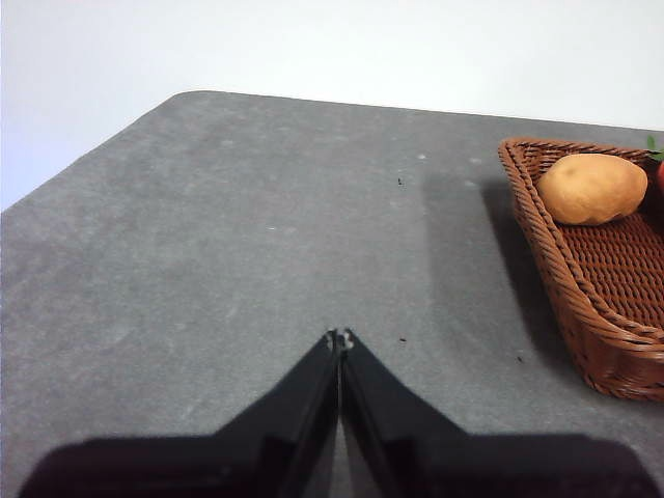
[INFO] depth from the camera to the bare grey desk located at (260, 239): 15.9 inches
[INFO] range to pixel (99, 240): 15.2 inches
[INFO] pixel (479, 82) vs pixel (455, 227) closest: pixel (455, 227)
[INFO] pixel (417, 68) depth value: 28.4 inches
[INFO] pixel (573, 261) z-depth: 11.1 inches
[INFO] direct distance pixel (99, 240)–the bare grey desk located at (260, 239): 5.1 inches
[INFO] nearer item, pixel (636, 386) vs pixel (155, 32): pixel (636, 386)
